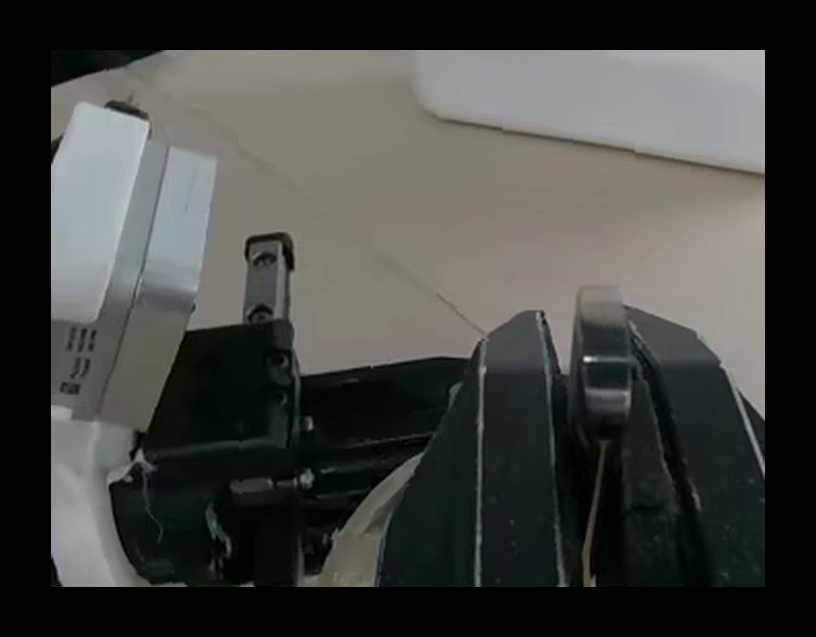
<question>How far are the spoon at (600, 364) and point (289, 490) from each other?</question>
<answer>around 101 millimetres</answer>
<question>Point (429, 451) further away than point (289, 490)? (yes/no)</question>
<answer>no</answer>
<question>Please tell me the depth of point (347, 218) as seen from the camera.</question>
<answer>around 418 millimetres</answer>
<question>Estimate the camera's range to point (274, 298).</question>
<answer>around 186 millimetres</answer>
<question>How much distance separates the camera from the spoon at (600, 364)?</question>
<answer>around 68 millimetres</answer>
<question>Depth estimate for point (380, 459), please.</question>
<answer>around 159 millimetres</answer>
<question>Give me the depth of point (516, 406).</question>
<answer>around 72 millimetres</answer>
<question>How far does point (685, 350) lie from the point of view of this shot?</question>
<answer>around 79 millimetres</answer>
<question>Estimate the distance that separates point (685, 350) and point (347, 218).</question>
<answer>around 347 millimetres</answer>
